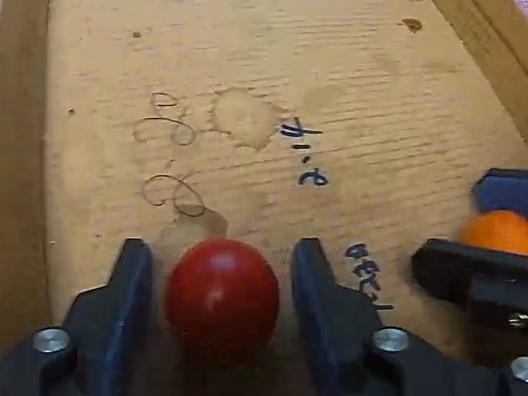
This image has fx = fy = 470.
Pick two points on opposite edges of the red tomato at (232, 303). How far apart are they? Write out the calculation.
Physical size ~ 2.8 cm
Opposite edges: (163, 303), (279, 303)
Apparent size = 279 - 163 = 116 px
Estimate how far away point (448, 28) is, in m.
0.209
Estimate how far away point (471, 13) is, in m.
0.196
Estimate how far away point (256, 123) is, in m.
0.164
